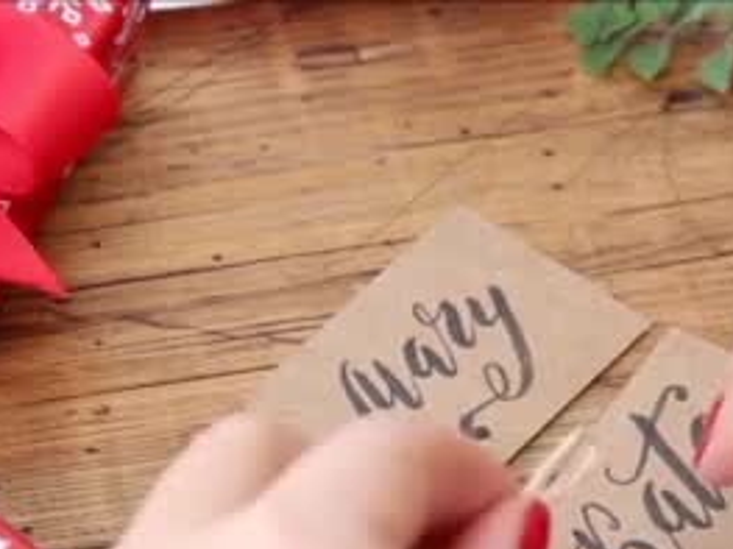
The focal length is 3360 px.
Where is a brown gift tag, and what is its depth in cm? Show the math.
Position in the image: (458, 341)
Endpoints: (263, 385), (639, 316)
Size in pixels = √((639 − 263)² + (385 − 316)²) = 382 px
Real size ≈ 7.3 cm
Depth = focal length × real size / size in pixels = 3360 × 7.3 / 382 = 64.2 cm
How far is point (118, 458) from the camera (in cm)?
62.4
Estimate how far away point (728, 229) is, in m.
0.66
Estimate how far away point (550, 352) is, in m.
0.64
